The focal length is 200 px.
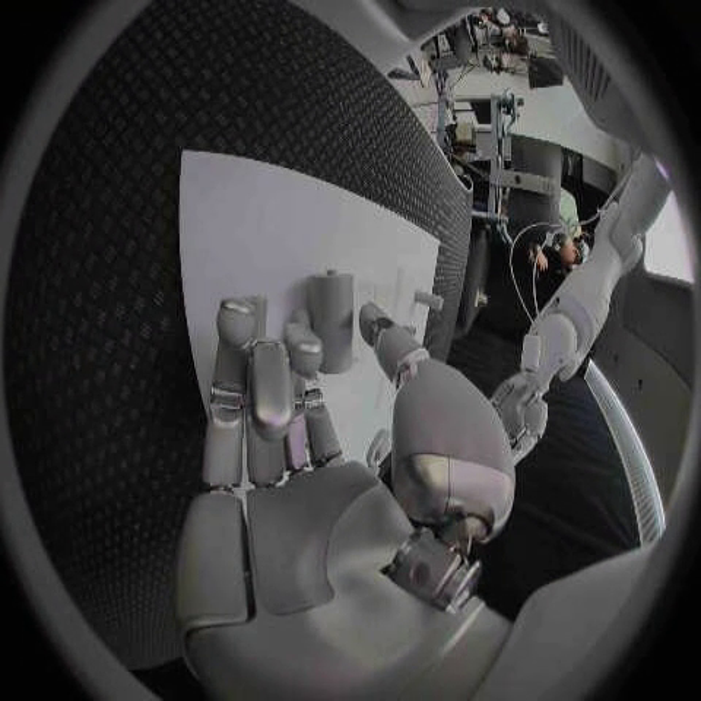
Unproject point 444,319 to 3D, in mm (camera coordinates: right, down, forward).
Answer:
(281, -67, 510)

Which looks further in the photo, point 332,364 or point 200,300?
point 332,364

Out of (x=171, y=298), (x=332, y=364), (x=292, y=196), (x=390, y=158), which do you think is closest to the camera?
(x=171, y=298)

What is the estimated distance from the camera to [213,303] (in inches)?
3.86

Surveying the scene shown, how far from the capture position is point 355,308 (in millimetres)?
192

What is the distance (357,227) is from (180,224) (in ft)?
0.456

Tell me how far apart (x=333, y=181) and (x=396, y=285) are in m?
0.135

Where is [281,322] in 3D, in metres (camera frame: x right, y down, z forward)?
(-0.046, -0.016, 0.137)

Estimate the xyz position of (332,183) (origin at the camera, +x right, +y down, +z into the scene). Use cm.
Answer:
(-1.0, -10.6, 13.6)

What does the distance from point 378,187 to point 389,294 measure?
10.0 cm

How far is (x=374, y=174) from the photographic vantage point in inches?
6.57

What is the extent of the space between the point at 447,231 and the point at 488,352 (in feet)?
6.327

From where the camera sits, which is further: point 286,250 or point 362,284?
point 362,284

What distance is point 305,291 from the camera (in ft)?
0.479

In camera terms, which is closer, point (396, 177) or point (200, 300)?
point (200, 300)

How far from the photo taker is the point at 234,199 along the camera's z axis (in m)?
0.090

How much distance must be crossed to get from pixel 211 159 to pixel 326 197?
0.282 feet

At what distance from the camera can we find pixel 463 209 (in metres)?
0.428

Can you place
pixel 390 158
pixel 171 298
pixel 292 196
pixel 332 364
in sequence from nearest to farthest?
pixel 171 298
pixel 292 196
pixel 332 364
pixel 390 158

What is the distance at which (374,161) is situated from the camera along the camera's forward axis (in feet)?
0.529

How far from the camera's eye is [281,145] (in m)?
0.098

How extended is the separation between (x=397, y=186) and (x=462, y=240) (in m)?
0.402

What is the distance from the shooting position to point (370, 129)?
143 millimetres
